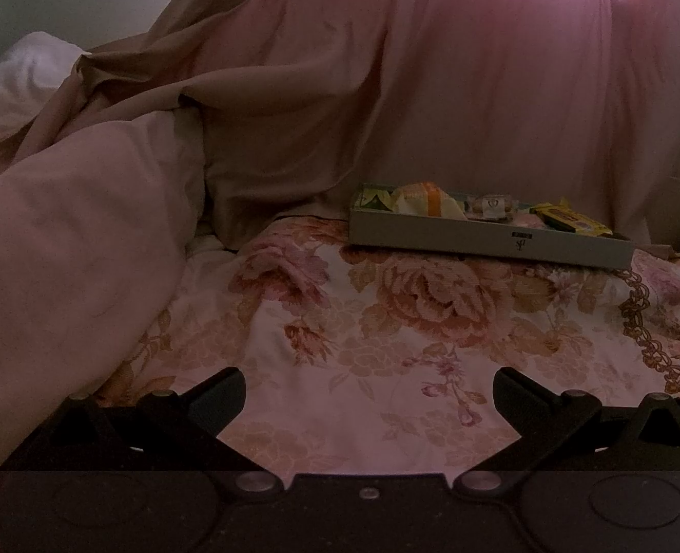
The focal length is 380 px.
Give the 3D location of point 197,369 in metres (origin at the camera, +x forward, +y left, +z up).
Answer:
(0.302, 0.120, -0.077)

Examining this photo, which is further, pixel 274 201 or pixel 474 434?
pixel 274 201

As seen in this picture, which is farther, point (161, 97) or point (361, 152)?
point (361, 152)

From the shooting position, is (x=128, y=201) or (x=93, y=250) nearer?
(x=93, y=250)

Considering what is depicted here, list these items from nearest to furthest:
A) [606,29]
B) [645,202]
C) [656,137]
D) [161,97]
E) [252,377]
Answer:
[252,377], [161,97], [606,29], [656,137], [645,202]

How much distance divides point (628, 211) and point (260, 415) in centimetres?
81.1

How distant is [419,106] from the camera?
59.6 centimetres

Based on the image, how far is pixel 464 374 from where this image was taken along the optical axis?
31.9 centimetres

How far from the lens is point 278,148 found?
1.575 feet

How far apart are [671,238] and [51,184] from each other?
1201 mm

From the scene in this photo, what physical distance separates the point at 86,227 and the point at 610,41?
2.927 feet

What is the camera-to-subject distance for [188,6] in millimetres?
409

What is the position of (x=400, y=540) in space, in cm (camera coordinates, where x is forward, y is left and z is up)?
(4.6, -0.8, -3.8)

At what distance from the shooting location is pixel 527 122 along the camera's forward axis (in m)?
0.581

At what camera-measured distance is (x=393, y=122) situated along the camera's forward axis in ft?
1.970

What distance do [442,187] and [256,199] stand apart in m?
0.323

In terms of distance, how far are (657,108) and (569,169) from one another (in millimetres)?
279

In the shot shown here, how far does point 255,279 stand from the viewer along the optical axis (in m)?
0.393

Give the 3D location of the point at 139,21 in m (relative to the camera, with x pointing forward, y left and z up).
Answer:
(0.627, 0.457, 0.560)

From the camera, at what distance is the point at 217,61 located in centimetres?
48.6

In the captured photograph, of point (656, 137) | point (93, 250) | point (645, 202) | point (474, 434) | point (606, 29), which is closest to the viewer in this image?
point (93, 250)

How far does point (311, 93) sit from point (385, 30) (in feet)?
0.625

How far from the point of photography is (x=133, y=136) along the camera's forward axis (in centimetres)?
29.1
